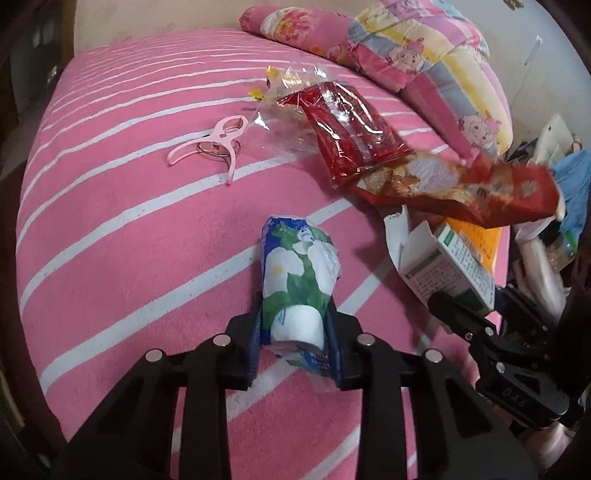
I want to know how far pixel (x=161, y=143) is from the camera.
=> about 0.168 metres
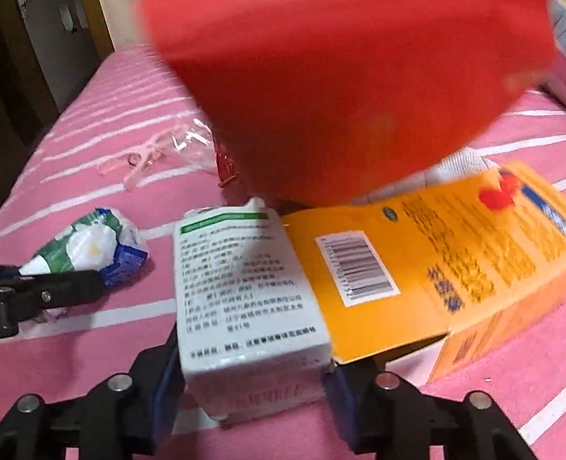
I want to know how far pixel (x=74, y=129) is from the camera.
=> about 0.386 metres
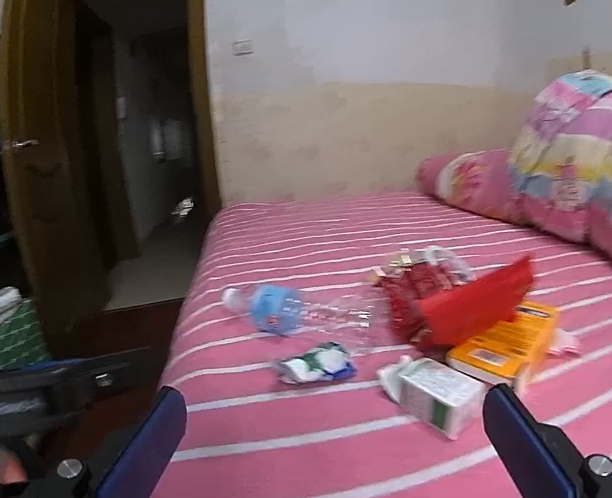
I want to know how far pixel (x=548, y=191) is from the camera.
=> about 0.698 metres
